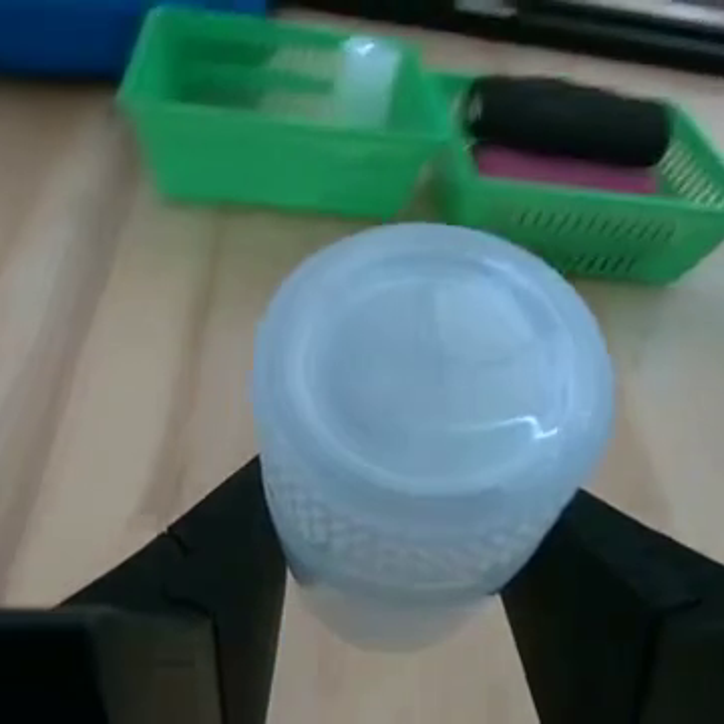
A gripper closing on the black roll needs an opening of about 3.6 centimetres.
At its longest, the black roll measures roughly 10.9 centimetres.
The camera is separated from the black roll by 32.8 centimetres.
